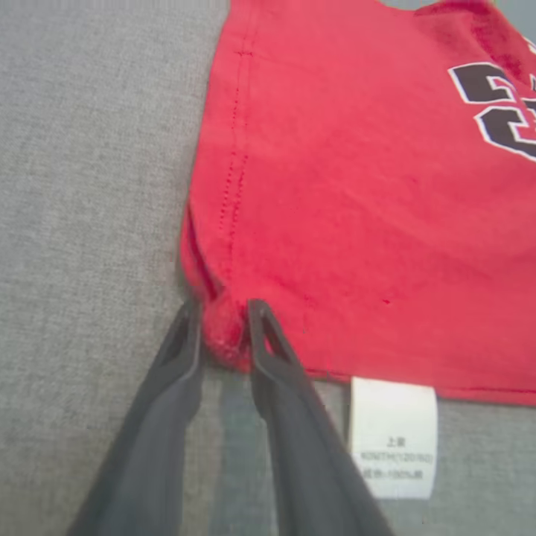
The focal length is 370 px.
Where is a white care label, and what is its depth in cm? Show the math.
Pixel: (391, 406)
Edge pixels: (391, 498), (395, 382)
Apparent span = √((395 − 391)² + (498 − 382)²) = 116 px
Actual span ≈ 3.0 cm
Depth = focal length × actual span ÷ apparent span = 370 × 3.0 ÷ 116 = 9.6 cm
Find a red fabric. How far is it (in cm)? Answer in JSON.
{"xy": [467, 255], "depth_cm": 13.4}
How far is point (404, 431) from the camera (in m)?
0.100
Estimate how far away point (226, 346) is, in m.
0.097
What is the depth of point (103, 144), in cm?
13.1
